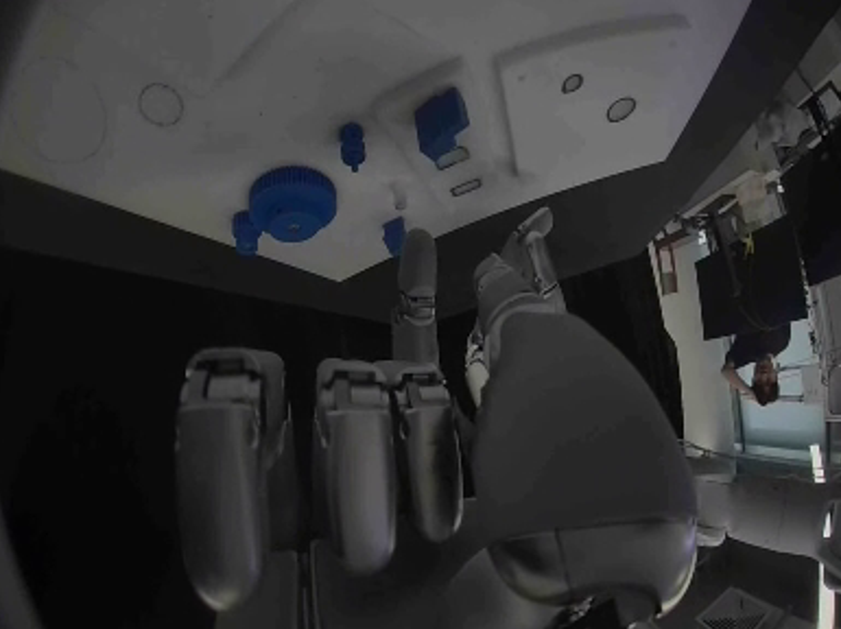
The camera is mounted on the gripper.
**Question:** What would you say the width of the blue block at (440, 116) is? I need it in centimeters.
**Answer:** 2.9 cm.

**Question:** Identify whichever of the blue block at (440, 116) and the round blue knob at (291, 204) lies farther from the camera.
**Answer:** The round blue knob.

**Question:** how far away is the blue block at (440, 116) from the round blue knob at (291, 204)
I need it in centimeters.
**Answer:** 10.4 cm.

